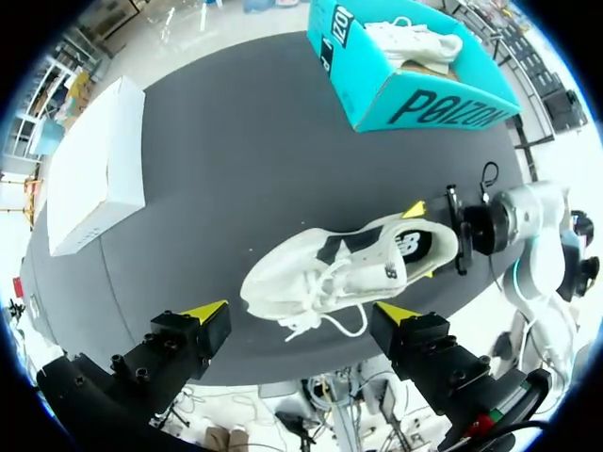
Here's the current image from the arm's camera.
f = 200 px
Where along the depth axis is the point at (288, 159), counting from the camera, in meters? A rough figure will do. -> 0.29 m or so.
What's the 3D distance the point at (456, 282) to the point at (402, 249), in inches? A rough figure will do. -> Approximately 8 in.
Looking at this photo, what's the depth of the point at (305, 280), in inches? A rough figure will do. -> Roughly 9 in from the viewpoint.
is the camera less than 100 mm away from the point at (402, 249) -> no
